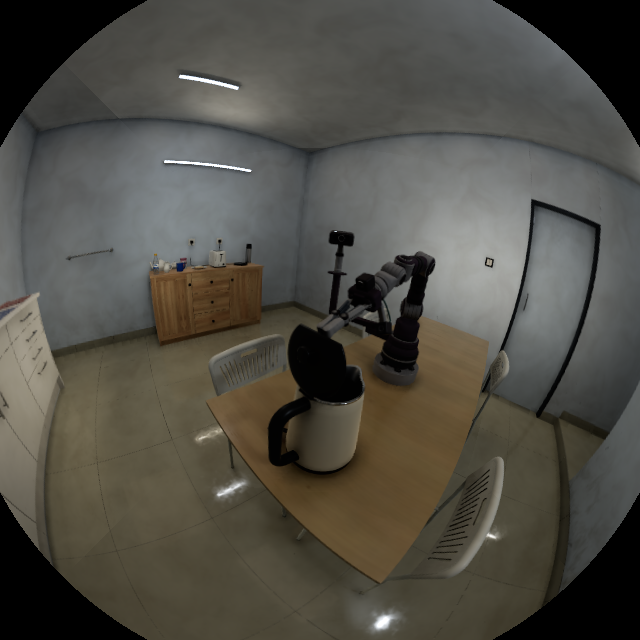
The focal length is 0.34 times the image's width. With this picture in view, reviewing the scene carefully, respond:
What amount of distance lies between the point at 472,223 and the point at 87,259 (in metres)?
4.038

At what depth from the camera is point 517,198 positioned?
1.219 metres

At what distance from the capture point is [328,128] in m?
1.994

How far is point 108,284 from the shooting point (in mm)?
1626

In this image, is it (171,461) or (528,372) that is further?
(528,372)

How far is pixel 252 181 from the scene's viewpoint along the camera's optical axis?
2481 mm

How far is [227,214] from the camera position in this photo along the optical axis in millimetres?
2441

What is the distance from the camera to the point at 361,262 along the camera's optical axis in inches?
105.60

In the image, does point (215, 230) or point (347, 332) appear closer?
point (215, 230)

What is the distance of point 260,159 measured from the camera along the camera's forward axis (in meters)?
2.407

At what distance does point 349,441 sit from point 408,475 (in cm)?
18.2

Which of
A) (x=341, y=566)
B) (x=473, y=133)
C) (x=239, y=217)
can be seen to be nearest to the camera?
(x=341, y=566)

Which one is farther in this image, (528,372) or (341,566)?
(528,372)

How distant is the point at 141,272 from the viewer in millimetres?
1903

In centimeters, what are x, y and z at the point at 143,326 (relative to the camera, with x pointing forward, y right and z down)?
(209.4, -218.1, 8.0)

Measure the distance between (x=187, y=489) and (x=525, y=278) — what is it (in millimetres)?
3018

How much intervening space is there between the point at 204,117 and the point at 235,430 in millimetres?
3065

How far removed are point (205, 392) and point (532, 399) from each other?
3.176 meters

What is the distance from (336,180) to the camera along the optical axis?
265.8 cm

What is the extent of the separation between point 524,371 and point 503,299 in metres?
0.801

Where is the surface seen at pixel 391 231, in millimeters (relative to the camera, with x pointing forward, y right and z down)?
(2298, 826, -1022)

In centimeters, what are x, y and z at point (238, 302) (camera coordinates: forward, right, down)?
(258.2, -101.0, -21.7)

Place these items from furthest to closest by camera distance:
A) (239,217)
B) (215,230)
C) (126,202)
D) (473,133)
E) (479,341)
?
(239,217), (215,230), (126,202), (473,133), (479,341)
